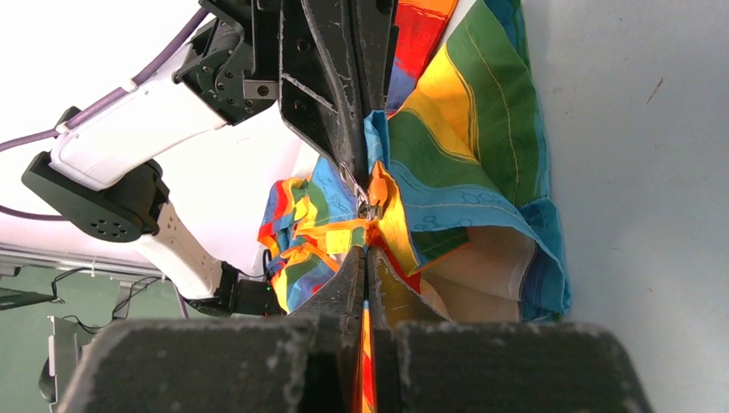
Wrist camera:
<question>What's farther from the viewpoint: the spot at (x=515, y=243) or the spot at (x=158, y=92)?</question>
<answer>The spot at (x=158, y=92)</answer>
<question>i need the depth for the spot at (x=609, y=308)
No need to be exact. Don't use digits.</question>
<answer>Fifteen centimetres</answer>
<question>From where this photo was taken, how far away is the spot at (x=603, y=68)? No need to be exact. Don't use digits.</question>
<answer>Seventeen centimetres</answer>
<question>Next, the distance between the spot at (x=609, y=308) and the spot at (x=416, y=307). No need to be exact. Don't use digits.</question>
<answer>Eleven centimetres</answer>
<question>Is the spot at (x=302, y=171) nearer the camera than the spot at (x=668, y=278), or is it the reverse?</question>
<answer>The spot at (x=668, y=278)</answer>
